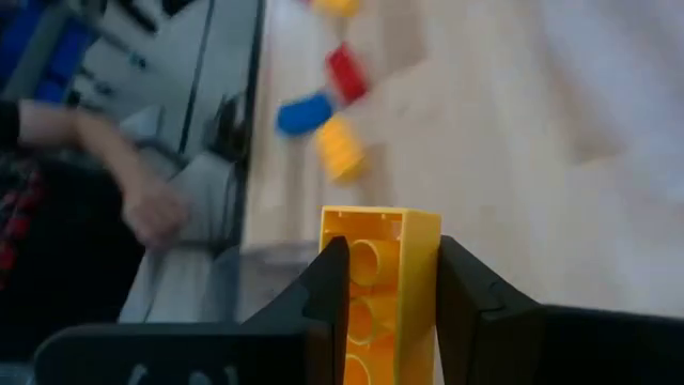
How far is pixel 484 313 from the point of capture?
0.060 metres

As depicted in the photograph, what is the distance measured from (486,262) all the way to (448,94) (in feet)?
0.489

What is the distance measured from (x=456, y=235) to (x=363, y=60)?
0.219 m

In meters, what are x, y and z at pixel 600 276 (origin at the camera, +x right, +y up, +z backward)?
(0.153, -0.049, -0.205)

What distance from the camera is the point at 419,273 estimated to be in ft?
0.294

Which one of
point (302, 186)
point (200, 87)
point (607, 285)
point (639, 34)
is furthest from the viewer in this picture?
point (200, 87)

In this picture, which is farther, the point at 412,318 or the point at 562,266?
the point at 562,266

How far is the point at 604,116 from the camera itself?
0.232 metres

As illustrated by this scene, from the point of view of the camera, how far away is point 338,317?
0.247ft

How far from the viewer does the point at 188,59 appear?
7.821 feet

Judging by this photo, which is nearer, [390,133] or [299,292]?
[299,292]

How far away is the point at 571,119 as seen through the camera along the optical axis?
243 millimetres

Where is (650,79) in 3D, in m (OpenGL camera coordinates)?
(0.201, 0.076, -0.225)

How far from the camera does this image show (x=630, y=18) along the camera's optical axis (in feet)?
0.802

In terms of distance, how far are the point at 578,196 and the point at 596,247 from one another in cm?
3.5

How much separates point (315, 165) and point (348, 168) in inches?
2.29

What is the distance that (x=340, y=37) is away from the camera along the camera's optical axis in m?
0.407
